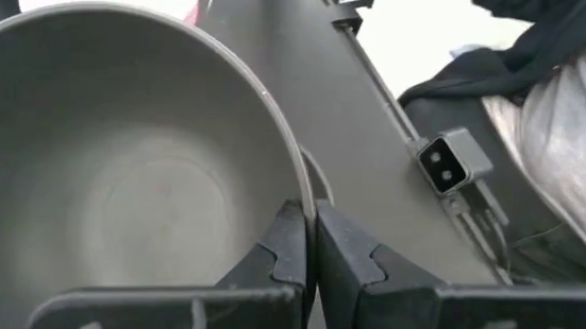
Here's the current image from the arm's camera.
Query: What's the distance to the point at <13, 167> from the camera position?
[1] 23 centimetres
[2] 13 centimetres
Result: [2] 13 centimetres
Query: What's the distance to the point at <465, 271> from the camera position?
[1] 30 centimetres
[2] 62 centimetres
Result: [1] 30 centimetres
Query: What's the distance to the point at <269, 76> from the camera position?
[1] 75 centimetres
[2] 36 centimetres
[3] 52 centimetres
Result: [2] 36 centimetres
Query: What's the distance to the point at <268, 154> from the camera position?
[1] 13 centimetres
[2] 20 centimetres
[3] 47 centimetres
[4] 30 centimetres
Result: [1] 13 centimetres
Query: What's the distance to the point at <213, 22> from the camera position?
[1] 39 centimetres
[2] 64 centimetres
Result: [1] 39 centimetres
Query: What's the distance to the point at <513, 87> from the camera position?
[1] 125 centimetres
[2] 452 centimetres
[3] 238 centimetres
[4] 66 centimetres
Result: [4] 66 centimetres
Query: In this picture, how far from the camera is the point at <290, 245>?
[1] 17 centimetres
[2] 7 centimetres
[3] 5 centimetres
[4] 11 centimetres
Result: [2] 7 centimetres
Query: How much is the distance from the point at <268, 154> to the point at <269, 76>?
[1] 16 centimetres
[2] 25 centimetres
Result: [2] 25 centimetres
